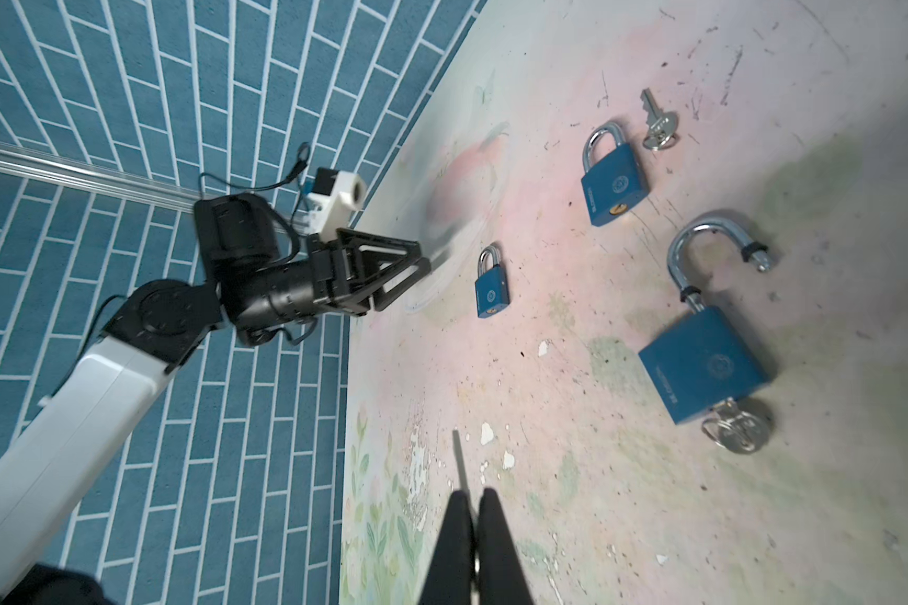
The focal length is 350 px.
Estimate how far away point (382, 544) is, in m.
0.495
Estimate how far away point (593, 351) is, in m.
0.240
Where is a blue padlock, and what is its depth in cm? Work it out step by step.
Location: (613, 181)
Edges: (581, 179), (638, 165)
Apparent span = √((638 − 581)² + (179 − 165)²) = 59 px
Real span ≈ 3.7 cm
Depth = focal length × real span / apparent span = 350 × 3.7 / 59 = 21.9 cm
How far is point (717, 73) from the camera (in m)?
0.193
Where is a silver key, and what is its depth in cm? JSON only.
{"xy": [661, 122], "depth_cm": 21.5}
